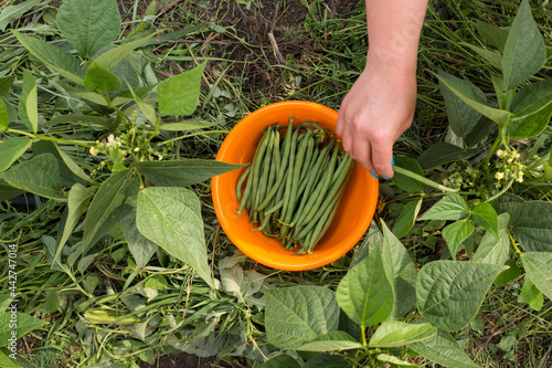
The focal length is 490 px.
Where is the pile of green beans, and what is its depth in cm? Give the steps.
Location: (295, 184)
Opposite edges: (282, 244), (309, 122)
Size in the image = sqrt((309 - 282)^2 + (244 - 122)^2) = 125 px
Actual size ≈ 16.3 cm
Distance from the camera = focal length * actual size / size in the image = 490 * 16.3 / 125 = 63.9 cm
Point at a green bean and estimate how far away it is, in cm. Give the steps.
Location: (289, 180)
Opposite edges: (280, 235), (296, 129)
Size in the image = sqrt((296 - 280)^2 + (235 - 129)^2) = 107 px
Actual size ≈ 13.6 cm
Distance from the camera = focal length * actual size / size in the image = 490 * 13.6 / 107 = 62.3 cm
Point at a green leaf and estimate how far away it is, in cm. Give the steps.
Location: (182, 171)
Opposite edges: (133, 166), (242, 166)
Size in the image = 242 - 133 = 109 px
Actual size ≈ 10.8 cm
Distance from the camera = focal length * actual size / size in the image = 490 * 10.8 / 109 = 48.6 cm
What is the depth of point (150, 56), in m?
0.693
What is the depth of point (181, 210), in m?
0.466
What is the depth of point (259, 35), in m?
0.712
